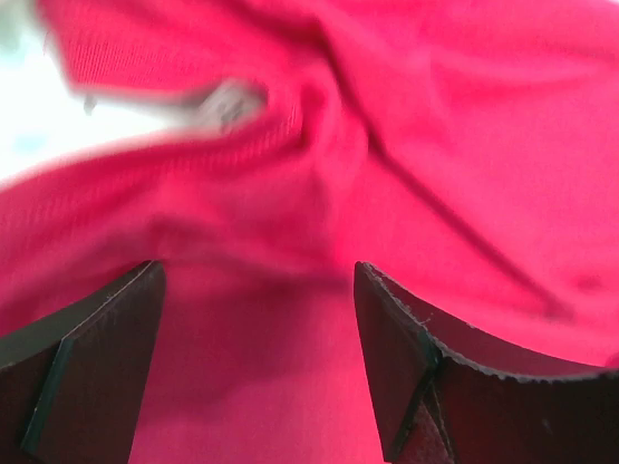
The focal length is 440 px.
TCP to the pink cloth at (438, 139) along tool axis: 6.2 centimeters
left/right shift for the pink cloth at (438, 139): right: 7.6 centimeters
